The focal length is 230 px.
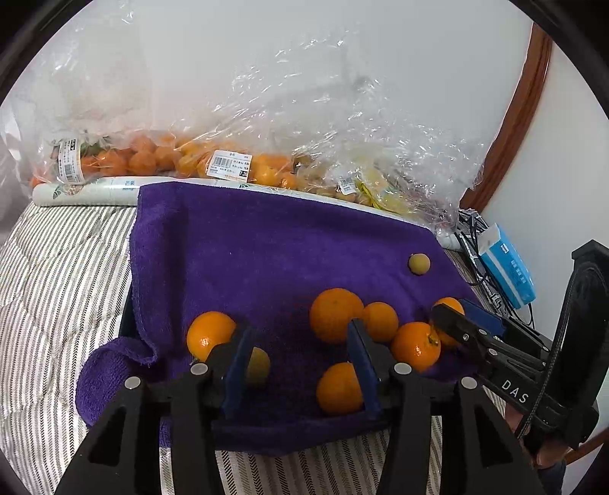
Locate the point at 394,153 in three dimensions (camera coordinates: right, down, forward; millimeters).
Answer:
(147, -173, 313)

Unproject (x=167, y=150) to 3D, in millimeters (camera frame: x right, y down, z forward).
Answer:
(-180, -155, 253)

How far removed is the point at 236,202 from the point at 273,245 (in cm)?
5.5

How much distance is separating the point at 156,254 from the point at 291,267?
4.59 inches

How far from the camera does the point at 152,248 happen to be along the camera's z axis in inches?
5.56

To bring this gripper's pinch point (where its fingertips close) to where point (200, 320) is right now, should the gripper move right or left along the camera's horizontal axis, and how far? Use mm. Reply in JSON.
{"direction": "left", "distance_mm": 58}

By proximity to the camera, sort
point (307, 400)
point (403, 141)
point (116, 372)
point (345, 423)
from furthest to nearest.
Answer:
point (403, 141) → point (307, 400) → point (345, 423) → point (116, 372)

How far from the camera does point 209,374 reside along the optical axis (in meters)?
0.072

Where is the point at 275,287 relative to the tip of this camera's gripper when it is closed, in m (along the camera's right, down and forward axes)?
(-0.020, -0.016, 0.061)

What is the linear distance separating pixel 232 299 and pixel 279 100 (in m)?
0.260

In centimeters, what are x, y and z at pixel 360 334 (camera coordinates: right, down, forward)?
(2.7, 3.2, 10.1)

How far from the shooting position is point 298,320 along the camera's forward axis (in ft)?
0.585

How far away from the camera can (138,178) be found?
19.4 cm

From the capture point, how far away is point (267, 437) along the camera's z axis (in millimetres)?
89

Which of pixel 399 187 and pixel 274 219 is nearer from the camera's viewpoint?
pixel 274 219

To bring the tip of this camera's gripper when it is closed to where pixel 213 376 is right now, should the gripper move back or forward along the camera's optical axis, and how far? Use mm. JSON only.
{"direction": "back", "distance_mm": 58}

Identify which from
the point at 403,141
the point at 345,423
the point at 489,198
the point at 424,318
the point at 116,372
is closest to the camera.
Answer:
the point at 116,372

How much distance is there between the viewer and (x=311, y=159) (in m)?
0.306

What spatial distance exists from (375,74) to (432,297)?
0.362m

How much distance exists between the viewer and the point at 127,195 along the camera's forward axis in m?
0.192

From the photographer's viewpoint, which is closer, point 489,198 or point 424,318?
point 424,318

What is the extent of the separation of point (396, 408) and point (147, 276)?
0.153 metres

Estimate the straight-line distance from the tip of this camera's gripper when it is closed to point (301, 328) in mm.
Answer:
46

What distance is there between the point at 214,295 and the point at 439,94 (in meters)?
0.525

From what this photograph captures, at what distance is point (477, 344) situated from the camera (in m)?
0.114

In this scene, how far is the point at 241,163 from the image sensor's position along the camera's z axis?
0.859 ft
